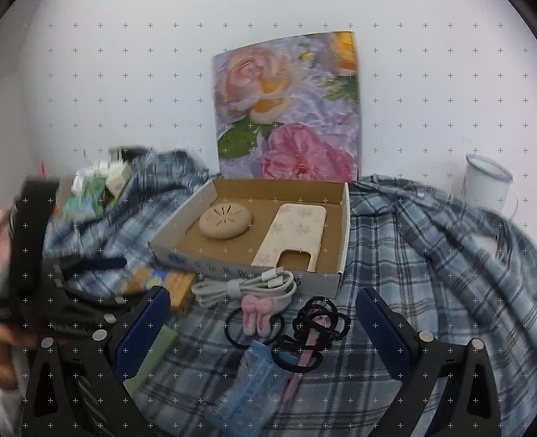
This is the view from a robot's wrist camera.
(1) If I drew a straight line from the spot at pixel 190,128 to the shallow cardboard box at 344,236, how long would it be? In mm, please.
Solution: Approximately 465 mm.
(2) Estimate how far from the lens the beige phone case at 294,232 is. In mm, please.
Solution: Approximately 276 mm.
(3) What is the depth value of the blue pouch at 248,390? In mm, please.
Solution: Approximately 107 mm.
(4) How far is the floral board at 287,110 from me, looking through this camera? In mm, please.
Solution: Approximately 360 mm.
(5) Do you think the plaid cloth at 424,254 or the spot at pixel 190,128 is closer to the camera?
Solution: The plaid cloth at 424,254.
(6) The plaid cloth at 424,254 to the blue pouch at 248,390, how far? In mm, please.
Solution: Approximately 242 mm.
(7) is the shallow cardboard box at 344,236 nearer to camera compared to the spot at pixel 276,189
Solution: Yes.
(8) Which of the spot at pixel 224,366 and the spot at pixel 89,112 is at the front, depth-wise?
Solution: The spot at pixel 224,366.
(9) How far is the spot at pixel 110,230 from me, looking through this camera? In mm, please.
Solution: Approximately 335 mm.
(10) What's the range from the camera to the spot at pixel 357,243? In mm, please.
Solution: Approximately 258 mm.
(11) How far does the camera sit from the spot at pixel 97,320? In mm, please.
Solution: Approximately 93 mm.
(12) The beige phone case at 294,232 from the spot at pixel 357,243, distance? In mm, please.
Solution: Approximately 80 mm.
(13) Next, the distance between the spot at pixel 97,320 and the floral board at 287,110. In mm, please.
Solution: Approximately 394 mm.
